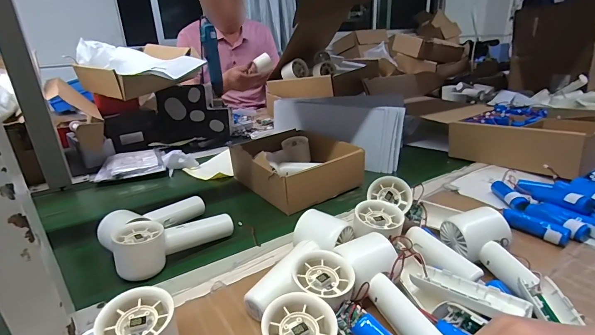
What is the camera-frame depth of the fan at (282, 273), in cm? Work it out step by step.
Edges: (247, 312), (343, 219)
Actual size across the view ≈ 14.5 cm
Apparent size = √((343 − 247)² + (312 − 219)²) = 134 px
Focal length ≈ 330 px
Depth = focal length × actual size / apparent size = 330 × 14.5 / 134 = 35.7 cm
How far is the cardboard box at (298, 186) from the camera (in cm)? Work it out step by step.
Edges: (240, 182), (364, 150)
Actual size across the view ≈ 24.9 cm
Apparent size = √((364 − 240)² + (182 − 150)²) = 128 px
Depth = focal length × actual size / apparent size = 330 × 24.9 / 128 = 64.2 cm
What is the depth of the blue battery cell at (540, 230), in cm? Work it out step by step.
Edges: (502, 214), (570, 238)
Actual size across the view ≈ 9.4 cm
Apparent size = √((570 − 502)² + (238 − 214)²) = 72 px
Depth = focal length × actual size / apparent size = 330 × 9.4 / 72 = 43.1 cm
